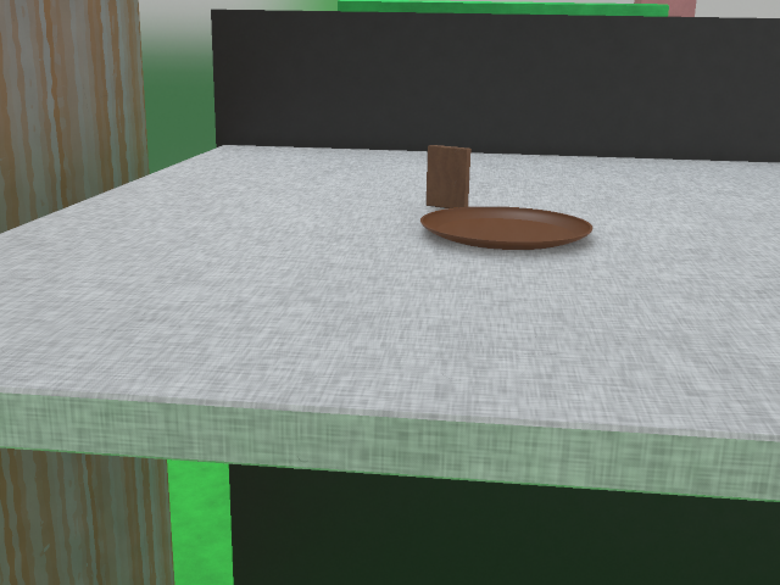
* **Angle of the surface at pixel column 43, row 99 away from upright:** 0 deg
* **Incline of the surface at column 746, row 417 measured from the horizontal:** 0 deg
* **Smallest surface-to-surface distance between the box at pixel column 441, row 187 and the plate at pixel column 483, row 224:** 3 centimetres
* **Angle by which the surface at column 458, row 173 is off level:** 90 deg
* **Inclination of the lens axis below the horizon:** 17 deg
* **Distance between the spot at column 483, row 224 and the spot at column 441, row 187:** 9 centimetres
